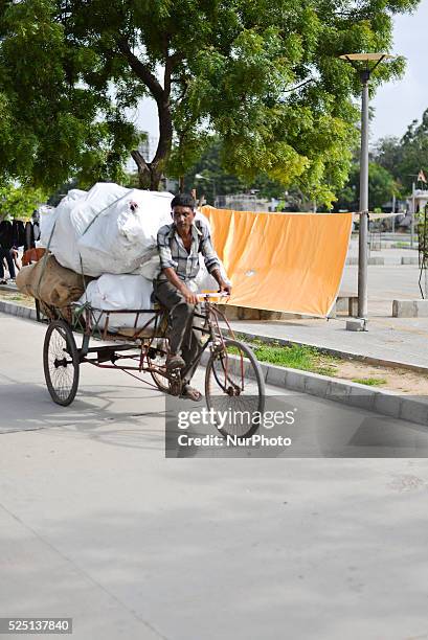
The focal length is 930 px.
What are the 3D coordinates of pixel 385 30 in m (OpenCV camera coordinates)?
(3.49, -5.89, 18.98)

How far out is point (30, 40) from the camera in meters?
17.2

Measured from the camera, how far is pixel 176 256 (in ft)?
22.9

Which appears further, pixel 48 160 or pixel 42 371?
pixel 48 160

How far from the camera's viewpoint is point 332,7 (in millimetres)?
19234

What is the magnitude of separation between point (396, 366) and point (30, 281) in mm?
3584

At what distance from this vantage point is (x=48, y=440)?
657 cm

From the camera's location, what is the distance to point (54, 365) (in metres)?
7.88

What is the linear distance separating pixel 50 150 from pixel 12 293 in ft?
9.76

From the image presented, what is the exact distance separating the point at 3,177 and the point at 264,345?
1040 centimetres

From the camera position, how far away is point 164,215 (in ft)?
24.6

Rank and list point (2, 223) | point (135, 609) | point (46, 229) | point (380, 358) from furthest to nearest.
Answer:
point (2, 223), point (380, 358), point (46, 229), point (135, 609)

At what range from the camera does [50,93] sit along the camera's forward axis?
714 inches

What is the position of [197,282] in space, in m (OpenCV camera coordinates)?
(-0.13, -0.30, 7.44)

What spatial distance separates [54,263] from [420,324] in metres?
6.70

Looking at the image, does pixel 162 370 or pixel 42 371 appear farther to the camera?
pixel 42 371

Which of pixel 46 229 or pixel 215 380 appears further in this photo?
pixel 46 229

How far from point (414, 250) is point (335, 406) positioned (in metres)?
44.8

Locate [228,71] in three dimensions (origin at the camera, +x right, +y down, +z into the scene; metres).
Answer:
(0.27, -4.54, 17.03)

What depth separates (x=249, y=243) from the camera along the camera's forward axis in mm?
14164

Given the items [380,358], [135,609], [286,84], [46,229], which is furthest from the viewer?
[286,84]

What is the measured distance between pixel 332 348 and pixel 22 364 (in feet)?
10.9

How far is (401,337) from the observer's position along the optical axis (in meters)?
11.4
